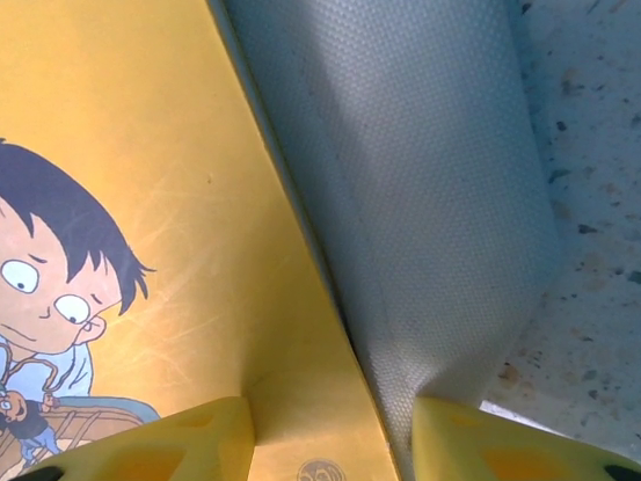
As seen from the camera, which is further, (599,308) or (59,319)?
(59,319)

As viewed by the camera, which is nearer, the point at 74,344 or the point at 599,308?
the point at 599,308

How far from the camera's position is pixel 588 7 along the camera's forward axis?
6.9 centimetres

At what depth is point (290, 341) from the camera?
93 mm

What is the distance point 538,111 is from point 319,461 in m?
0.083

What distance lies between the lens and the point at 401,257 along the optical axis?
0.083 m

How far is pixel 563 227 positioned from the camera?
3.11 inches

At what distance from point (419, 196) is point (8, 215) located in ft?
0.284

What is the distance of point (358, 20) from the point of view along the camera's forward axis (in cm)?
7.2

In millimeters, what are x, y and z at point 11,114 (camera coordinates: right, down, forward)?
(-62, -25, 90)

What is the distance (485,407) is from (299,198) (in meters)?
0.060

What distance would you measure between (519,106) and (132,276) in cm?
7.9

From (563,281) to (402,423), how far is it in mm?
42

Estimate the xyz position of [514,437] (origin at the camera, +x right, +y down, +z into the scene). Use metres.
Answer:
(0.031, 0.031, 0.071)

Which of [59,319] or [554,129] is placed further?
[59,319]

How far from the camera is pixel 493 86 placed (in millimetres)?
71

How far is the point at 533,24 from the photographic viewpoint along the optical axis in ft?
0.238

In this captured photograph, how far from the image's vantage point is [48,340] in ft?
0.341

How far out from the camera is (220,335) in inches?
3.70

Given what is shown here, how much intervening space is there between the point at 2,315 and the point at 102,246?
0.117ft

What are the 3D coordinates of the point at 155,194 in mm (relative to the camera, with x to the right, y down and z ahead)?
(-32, -9, 88)
